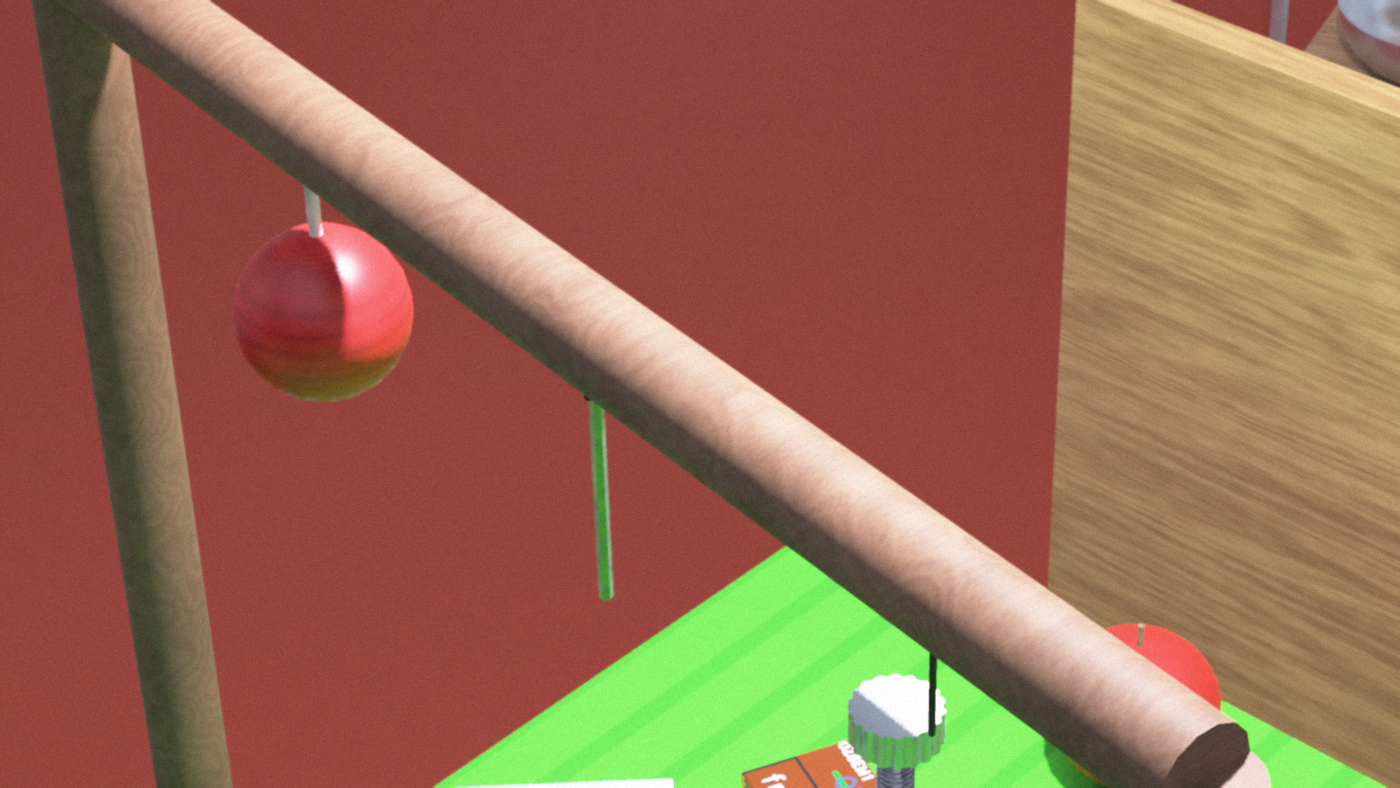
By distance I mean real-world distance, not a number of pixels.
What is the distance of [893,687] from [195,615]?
1.153 feet

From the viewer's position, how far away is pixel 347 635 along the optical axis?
8.300ft

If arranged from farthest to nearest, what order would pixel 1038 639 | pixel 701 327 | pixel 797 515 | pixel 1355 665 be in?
pixel 701 327 > pixel 1355 665 > pixel 797 515 > pixel 1038 639

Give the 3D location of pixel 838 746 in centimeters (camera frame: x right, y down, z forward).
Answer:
(5.1, 13.0, 119.5)

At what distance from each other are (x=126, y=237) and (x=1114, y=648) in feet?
1.229

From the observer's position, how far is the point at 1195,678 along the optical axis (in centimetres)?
119.9

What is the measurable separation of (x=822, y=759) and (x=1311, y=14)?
7.447ft

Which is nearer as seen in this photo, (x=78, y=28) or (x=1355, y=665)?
(x=78, y=28)

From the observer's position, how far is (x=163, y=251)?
2.997 m

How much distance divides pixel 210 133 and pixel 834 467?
2622 millimetres

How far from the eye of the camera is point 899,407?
2.765 m

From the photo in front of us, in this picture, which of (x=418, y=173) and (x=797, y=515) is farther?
(x=418, y=173)

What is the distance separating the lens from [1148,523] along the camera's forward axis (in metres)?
1.493

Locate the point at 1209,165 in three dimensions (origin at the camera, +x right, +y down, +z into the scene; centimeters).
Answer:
(21.5, -9.7, 136.9)

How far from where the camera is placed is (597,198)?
3057 mm

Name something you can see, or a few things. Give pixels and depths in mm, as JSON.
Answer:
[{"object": "ball", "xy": [322, 313], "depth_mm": 754}]

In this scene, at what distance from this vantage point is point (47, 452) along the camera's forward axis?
8.990 feet

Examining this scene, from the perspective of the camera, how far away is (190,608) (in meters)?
0.931
